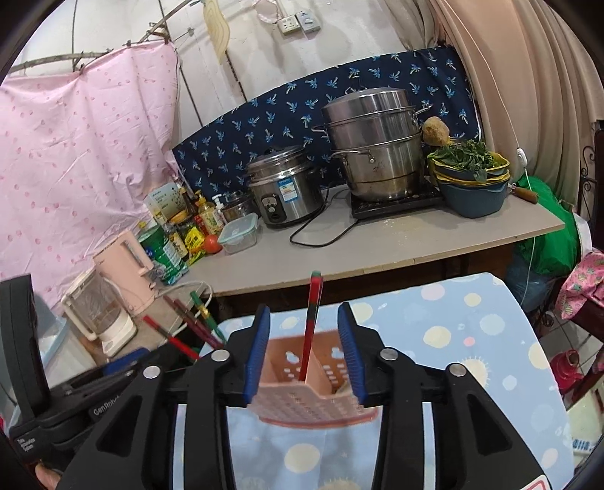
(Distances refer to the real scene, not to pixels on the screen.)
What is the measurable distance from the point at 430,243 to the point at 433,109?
621 mm

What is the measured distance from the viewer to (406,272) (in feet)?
1.72

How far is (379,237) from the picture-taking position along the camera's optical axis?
1.895 feet

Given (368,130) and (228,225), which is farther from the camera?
(228,225)

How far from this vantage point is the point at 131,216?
795 mm

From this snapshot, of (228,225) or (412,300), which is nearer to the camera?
(412,300)

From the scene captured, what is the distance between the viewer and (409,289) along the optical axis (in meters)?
0.43

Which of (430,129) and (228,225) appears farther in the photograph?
(228,225)

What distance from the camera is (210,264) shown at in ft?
2.62

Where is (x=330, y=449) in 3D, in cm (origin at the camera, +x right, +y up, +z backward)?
(3.5, -26.0, -22.7)

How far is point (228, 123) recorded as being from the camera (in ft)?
2.97

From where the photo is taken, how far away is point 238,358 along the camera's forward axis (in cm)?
8.2

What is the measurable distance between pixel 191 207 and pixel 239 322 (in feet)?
2.30

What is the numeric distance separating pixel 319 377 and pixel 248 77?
3.933 ft

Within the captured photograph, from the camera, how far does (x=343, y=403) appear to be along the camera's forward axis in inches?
8.58

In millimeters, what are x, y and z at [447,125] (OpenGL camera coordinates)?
(558, 497, -680)

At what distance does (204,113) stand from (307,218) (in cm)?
82.6

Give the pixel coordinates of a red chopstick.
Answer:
(311, 323)
